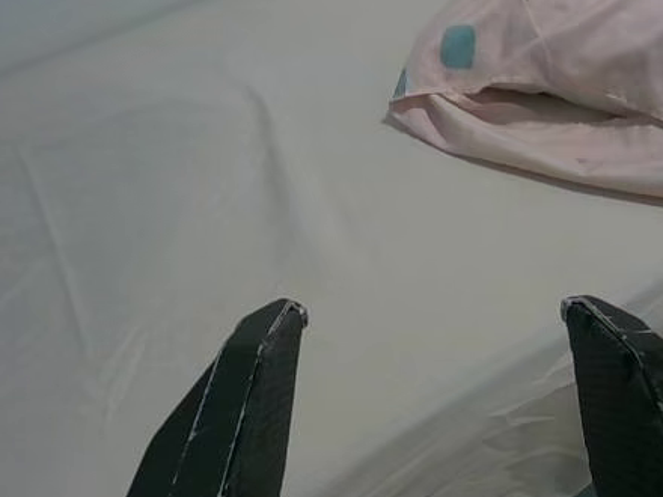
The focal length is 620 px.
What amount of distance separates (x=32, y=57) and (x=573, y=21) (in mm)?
803

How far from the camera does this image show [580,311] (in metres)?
0.10

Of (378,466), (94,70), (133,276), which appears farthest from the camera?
(94,70)

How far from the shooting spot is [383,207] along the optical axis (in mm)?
553

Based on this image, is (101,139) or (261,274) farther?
(101,139)

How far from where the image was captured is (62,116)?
84.0cm

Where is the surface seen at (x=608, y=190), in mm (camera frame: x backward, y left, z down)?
(-507, -243, -51)

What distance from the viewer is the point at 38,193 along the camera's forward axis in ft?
2.43

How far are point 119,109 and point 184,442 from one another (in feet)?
2.66

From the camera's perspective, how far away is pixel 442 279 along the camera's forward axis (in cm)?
48.9

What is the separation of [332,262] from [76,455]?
0.25 m

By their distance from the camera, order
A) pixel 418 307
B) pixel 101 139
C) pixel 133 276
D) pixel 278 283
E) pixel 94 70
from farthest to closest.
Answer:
pixel 94 70 → pixel 101 139 → pixel 133 276 → pixel 278 283 → pixel 418 307

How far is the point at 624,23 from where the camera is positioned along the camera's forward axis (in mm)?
495

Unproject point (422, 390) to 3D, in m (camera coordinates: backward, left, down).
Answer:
(-0.436, -0.067, 0.105)

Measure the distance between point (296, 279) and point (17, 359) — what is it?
0.26 meters

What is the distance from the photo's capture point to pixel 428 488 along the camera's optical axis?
0.44 meters

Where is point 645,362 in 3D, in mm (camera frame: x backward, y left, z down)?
(-78, -43, 16)

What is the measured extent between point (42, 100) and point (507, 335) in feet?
2.42

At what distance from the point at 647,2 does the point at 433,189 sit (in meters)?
0.24

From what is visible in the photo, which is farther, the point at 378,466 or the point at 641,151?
the point at 641,151

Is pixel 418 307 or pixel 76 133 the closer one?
pixel 418 307

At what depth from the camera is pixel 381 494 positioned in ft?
1.40

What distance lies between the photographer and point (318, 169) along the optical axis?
0.61m
